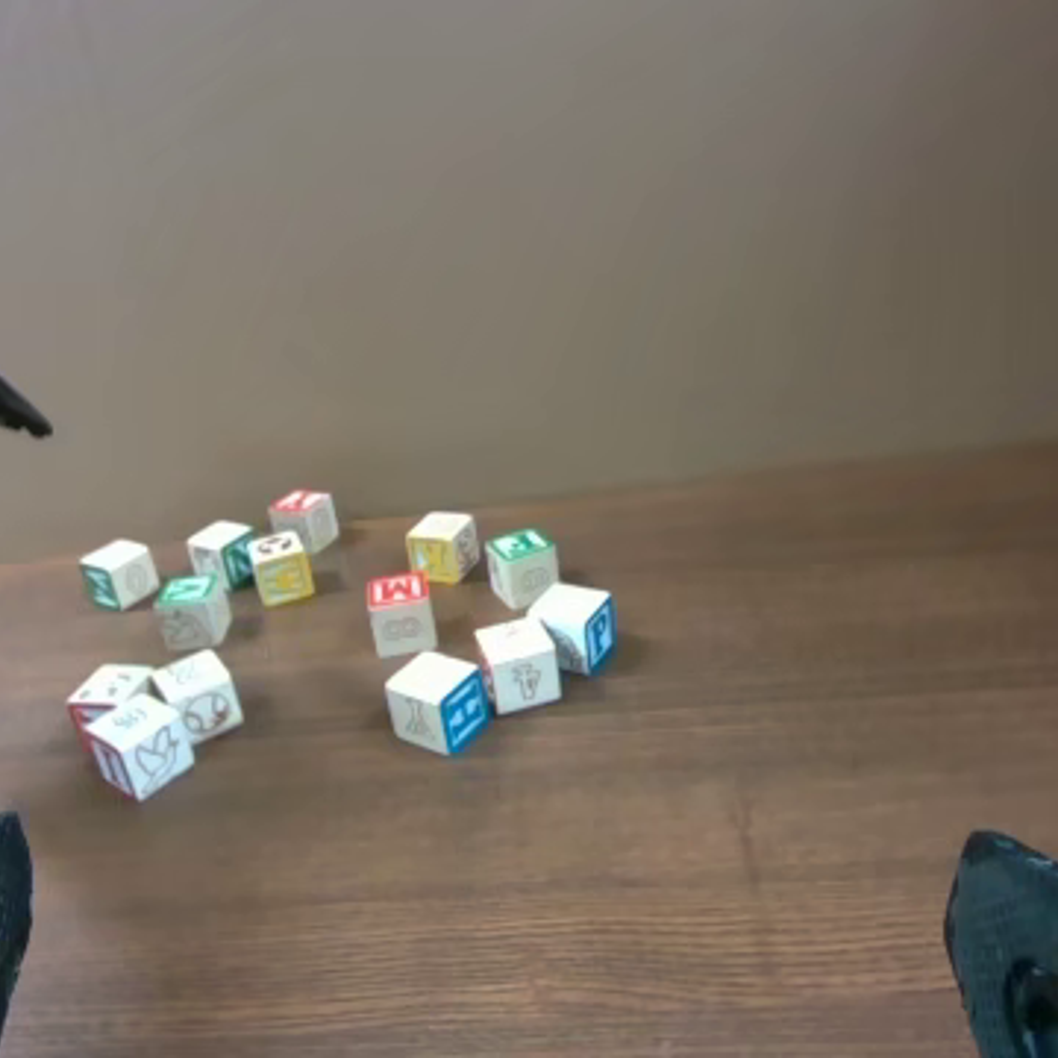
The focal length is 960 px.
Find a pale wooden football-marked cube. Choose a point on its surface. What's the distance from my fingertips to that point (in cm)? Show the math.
Where the fingertips would meet: pixel (488, 876), depth ≈ 9.5 cm
Pale wooden football-marked cube: pixel (136, 736), depth ≈ 40.4 cm
Ahead = object depth - fingertip depth = 40.4 - 9.5 = 30.9 cm
Right of the fingertips ≈ -15.0 cm
Down from the fingertips ≈ 5.4 cm
Distance = √(ahead² + right² + down²) = √(30.9² + (-15.0)² + 5.4²) = 34.8 cm
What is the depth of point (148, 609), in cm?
57.0
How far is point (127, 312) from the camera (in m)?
0.59
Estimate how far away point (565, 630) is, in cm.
44.0
